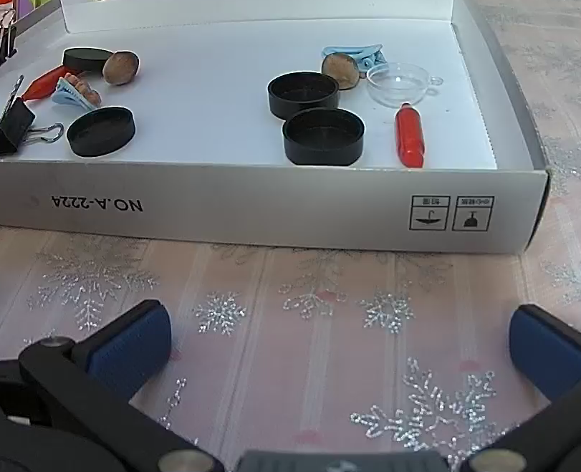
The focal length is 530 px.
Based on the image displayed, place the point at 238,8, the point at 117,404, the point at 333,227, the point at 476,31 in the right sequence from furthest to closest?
the point at 238,8
the point at 476,31
the point at 333,227
the point at 117,404

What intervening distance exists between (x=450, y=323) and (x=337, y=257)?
44 millimetres

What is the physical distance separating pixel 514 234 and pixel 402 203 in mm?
40

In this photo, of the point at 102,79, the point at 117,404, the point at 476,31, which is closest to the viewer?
the point at 117,404

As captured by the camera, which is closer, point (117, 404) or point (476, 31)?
point (117, 404)

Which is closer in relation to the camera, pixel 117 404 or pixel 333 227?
pixel 117 404

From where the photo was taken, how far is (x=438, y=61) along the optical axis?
28.3 cm

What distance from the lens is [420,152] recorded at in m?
0.209

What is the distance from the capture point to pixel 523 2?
35.7 cm

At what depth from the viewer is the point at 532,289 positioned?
0.161 metres

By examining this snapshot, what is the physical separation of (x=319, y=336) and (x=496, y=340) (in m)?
0.053

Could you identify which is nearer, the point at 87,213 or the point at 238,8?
the point at 87,213

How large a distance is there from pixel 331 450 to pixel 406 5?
0.294m

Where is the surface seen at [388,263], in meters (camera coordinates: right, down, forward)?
(0.032, 0.009, 0.175)

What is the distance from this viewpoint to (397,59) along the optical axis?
28.7 centimetres

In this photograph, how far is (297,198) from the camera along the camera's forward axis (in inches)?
6.55

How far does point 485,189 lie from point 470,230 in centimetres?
1.6

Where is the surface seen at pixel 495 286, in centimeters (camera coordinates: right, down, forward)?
(6.6, 1.7, 16.4)

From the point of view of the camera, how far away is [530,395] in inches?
5.29

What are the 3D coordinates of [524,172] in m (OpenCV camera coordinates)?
(0.070, -0.018, 0.149)

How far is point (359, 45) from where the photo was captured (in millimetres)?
303

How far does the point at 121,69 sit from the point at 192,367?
0.190m

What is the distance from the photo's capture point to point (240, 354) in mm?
154
